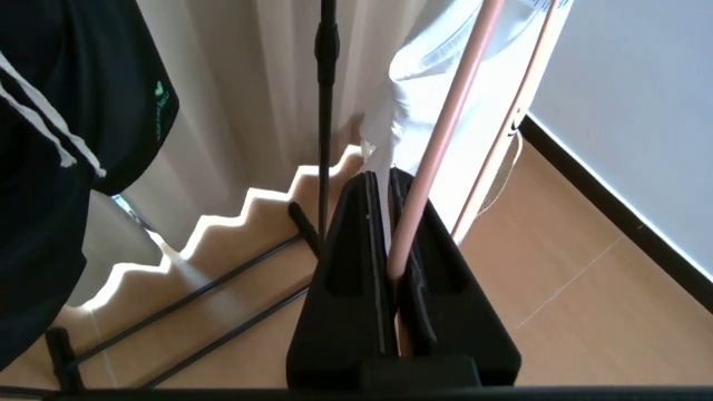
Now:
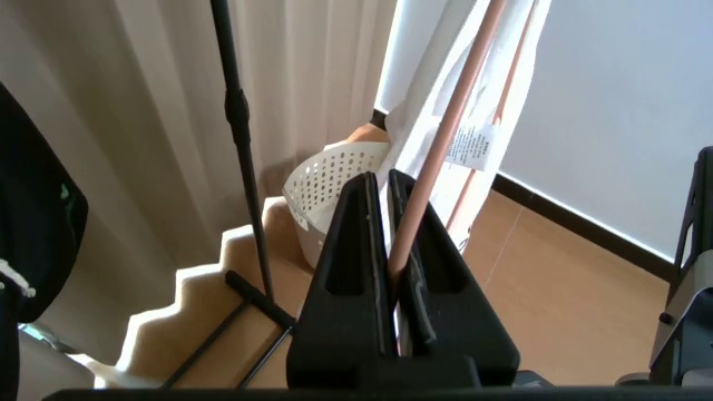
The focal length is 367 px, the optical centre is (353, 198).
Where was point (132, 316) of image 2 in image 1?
[202, 216]
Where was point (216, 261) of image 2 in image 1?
[285, 191]
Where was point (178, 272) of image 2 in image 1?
[250, 190]
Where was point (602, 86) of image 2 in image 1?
out of view
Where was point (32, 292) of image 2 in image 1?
[103, 172]
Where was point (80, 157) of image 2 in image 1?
[184, 60]
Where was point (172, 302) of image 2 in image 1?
[238, 215]
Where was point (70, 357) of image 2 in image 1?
[148, 232]
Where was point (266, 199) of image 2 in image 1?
[348, 146]
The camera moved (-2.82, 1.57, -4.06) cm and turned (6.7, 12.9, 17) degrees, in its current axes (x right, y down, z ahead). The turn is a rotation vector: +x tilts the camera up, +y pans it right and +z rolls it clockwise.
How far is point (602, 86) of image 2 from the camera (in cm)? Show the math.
Same point in image 1: out of view, so can't triangulate
Depth: about 112.3 cm
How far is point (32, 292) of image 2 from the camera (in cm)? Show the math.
Same point in image 1: (103, 172)
Lens distortion: small
Without the rotation = (103, 172) rotated by (-6.7, -12.9, -17) degrees = (-35, 319)
Disparity in x = -35 - 32 = -67 px
Pixels from centre = -35 - 353 = -388 px
Depth = (focal length * move right - pixels from centre * move ahead) / disparity = (367 * (-2.82) - (-388) * (-4.06)) / (-67) = (-1034.94 - 1575.28) / (-67) = -2610.22 / (-67) = 39.0 cm
